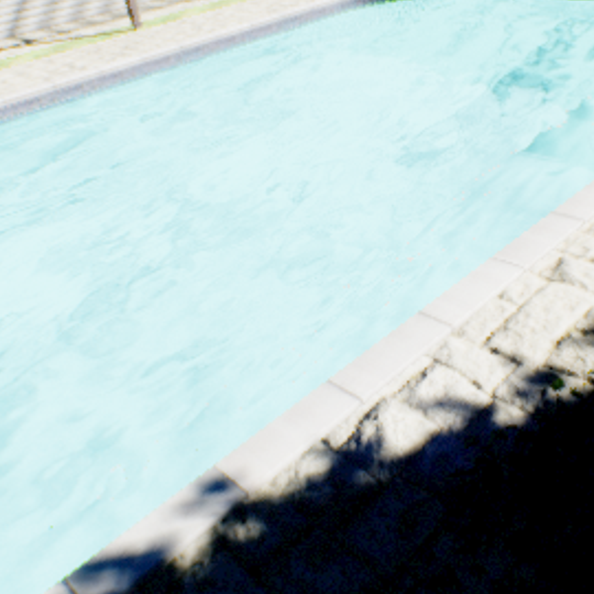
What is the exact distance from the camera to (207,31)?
47.5ft

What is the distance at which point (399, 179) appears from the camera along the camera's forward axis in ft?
43.7

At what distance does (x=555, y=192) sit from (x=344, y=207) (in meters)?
3.76

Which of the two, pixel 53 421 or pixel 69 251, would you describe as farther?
pixel 69 251

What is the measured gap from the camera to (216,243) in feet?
39.5

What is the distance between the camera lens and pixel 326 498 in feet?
12.0

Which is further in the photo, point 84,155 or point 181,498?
point 84,155

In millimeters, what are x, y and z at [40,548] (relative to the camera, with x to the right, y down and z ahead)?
(-2227, 2222, 6997)

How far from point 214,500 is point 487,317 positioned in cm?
205

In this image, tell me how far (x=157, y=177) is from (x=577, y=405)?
11.7 meters

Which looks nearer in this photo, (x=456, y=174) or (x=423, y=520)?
(x=423, y=520)

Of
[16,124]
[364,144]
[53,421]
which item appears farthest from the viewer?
[364,144]

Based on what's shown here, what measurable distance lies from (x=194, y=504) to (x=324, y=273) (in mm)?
6986

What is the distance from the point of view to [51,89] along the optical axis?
40.8 feet

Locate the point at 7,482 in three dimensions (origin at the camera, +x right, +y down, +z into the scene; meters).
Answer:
(-2.84, 1.83, 7.85)

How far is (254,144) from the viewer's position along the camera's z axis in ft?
50.5

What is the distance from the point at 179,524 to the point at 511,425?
1.75 m

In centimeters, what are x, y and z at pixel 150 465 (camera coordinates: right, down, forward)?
(-142, 167, 767)

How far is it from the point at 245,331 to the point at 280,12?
8496mm

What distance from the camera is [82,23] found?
1786 cm

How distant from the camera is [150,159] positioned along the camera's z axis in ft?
46.0

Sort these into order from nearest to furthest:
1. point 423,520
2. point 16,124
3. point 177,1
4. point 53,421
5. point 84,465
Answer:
point 423,520, point 84,465, point 53,421, point 16,124, point 177,1
